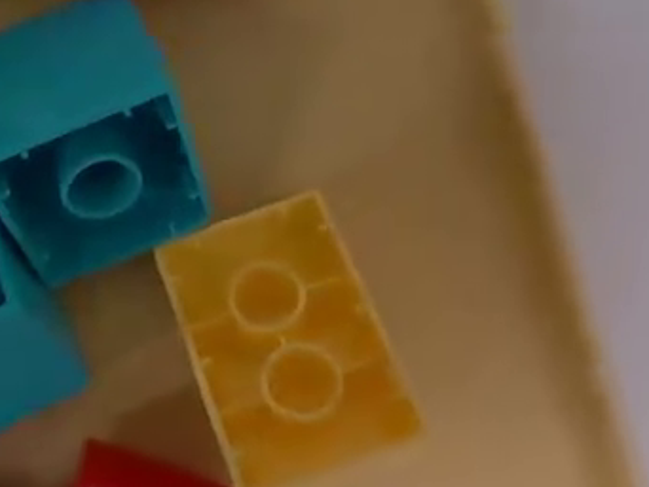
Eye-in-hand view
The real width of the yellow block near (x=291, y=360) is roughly 3.2 cm.
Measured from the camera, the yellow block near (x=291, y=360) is 12.5 cm away.
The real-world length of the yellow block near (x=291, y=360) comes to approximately 4.8 cm.
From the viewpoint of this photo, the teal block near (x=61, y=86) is 11.1 cm away.
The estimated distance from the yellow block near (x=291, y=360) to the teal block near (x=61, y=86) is 5.7 cm.
